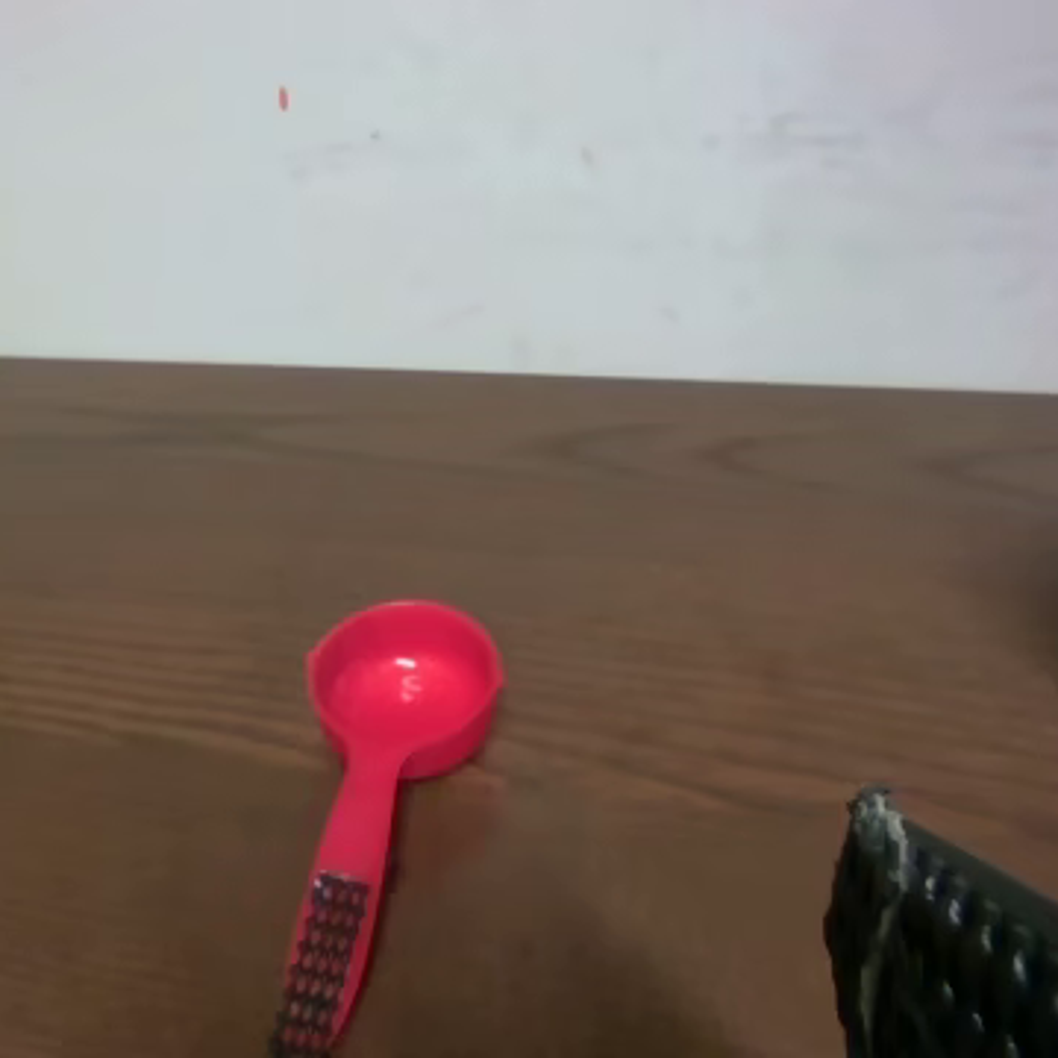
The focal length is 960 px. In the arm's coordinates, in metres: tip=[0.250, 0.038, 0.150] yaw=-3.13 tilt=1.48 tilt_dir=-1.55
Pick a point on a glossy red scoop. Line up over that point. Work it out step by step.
Glossy red scoop: pixel (401, 665)
Where the gripper would land: below the image
Gap right in the image ≈ -0.006 m
Gap up in the image ≈ 0.206 m
Image right, in the arm's axes = (cos(yaw), sin(yaw)) = (cos(-3.13), sin(-3.13)) = (-1.000, -0.012)
Image up, in the arm's axes = (-sin(yaw), cos(yaw)) = (0.012, -1.000)
Move = gap right × image right + gap up × image up = -0.006 × (-1.000, -0.012) + 0.206 × (0.012, -1.000) = (0.008, -0.206) m
New position = tip + move = (0.250, 0.038) + (0.008, -0.206) = (0.258, -0.168) m
Length of the move = √(0.008² + (-0.206)²) = 0.206 m
Lined up already (within 0.02 m)? 0.206 ≥ 0.02, so no
